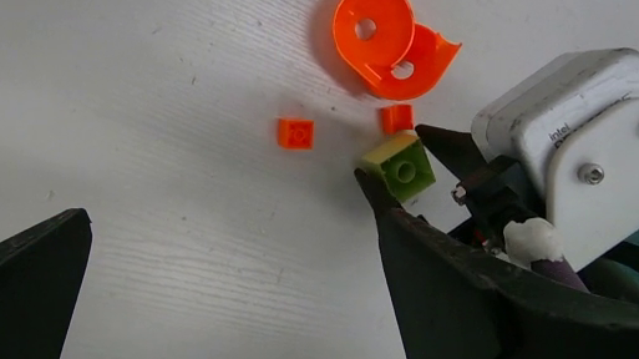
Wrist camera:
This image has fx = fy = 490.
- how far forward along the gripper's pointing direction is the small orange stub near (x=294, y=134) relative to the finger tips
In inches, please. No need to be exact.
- 4 inches.
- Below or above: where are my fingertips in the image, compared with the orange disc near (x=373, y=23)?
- Below.
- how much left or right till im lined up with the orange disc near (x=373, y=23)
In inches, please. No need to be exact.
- Right by 3 inches.
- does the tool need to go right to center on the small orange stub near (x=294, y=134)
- Yes.
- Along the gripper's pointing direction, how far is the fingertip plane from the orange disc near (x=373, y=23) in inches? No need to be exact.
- 6 inches.
